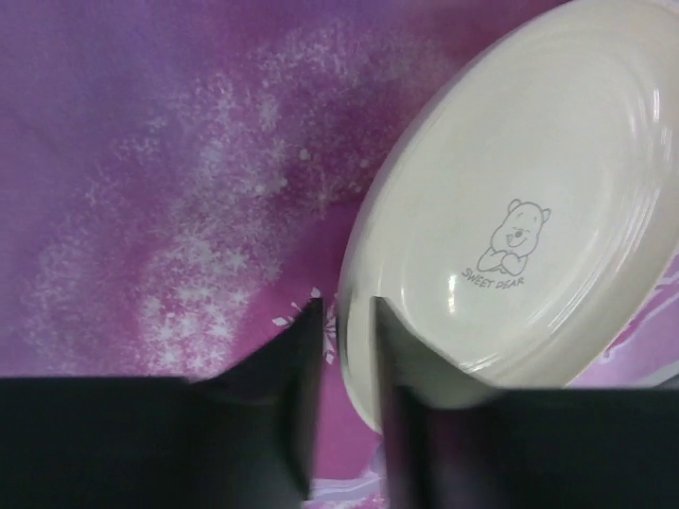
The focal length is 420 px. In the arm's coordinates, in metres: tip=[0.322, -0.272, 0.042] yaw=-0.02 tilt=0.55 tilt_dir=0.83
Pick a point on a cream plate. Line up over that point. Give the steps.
Cream plate: pixel (517, 228)
Where the gripper would land: (326, 279)
Offset right in the picture ≈ 0.088 m
Offset up in the picture ≈ 0.011 m
Picture right, in the arm's axes = (cos(yaw), sin(yaw)) = (cos(-0.02), sin(-0.02)) = (1.000, -0.020)
Picture up, in the arm's axes = (-sin(yaw), cos(yaw)) = (0.020, 1.000)
Move = offset right × picture right + offset up × picture up = 0.088 × (1.000, -0.020) + 0.011 × (0.020, 1.000) = (0.088, 0.009) m
New position = tip + move = (0.322, -0.272) + (0.088, 0.009) = (0.410, -0.263) m
Distance to move = √(0.088² + 0.009²) = 0.088 m
Already lined up (within 0.02 m)? 0.088 ≥ 0.02, so no
